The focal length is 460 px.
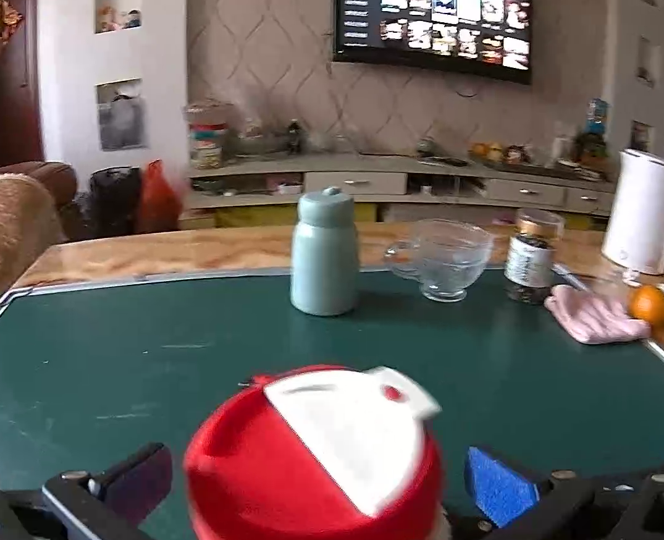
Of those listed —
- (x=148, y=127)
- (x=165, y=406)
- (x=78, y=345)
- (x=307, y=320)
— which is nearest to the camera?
(x=165, y=406)

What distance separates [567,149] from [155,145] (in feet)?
7.57

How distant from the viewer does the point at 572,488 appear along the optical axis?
82mm

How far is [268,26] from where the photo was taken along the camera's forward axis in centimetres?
197.3

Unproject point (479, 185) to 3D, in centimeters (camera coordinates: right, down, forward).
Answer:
(75.3, -44.7, 225.5)

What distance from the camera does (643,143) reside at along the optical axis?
101.75 inches

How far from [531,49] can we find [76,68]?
2307 millimetres

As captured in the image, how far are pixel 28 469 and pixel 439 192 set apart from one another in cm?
216.3

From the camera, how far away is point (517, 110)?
2.39 metres

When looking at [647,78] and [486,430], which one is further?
[647,78]

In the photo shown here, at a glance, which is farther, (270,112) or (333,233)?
(270,112)

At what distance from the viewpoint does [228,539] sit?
0.10m

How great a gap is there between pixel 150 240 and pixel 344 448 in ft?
1.92

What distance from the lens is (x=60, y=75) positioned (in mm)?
1757

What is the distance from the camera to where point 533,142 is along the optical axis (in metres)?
2.47

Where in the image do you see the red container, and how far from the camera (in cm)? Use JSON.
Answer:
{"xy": [315, 463], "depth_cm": 12.4}

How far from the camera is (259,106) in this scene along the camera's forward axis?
2114 millimetres

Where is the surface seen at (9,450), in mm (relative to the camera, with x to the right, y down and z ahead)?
(-244, 127, 263)
